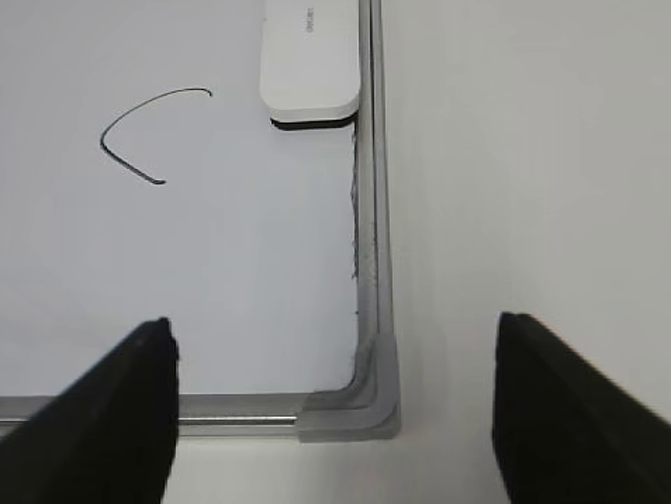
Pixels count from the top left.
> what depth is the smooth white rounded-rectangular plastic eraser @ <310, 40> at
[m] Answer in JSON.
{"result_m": 0.453}
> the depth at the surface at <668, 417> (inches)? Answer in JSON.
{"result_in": 12.8}
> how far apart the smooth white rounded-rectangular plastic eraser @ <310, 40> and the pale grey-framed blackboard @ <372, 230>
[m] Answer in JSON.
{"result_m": 0.152}
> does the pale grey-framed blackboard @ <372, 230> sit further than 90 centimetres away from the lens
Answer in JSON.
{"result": false}
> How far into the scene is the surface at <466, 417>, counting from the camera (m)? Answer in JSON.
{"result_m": 0.332}
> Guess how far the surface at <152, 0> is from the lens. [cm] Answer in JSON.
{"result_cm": 50.4}
